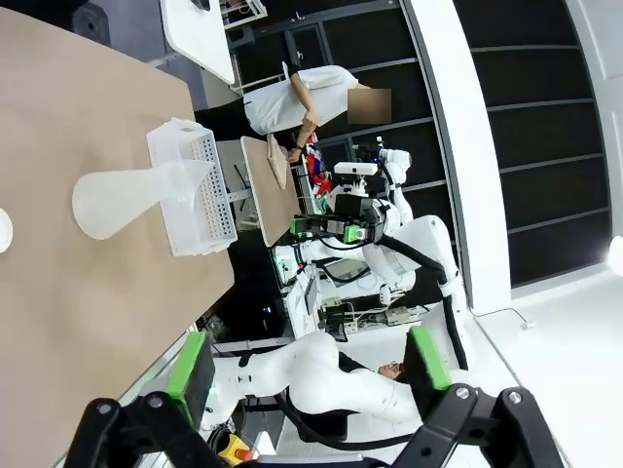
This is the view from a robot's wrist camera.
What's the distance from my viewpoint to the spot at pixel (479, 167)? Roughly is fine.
4.3 meters
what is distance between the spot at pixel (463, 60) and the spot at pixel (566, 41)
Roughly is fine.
1.9 meters
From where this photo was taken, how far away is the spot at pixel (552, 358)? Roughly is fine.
3.0 meters
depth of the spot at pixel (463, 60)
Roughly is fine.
4.1 meters
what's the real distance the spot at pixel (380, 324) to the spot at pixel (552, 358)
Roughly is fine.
2.4 meters
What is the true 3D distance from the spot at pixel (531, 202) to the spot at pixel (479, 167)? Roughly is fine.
1.0 meters
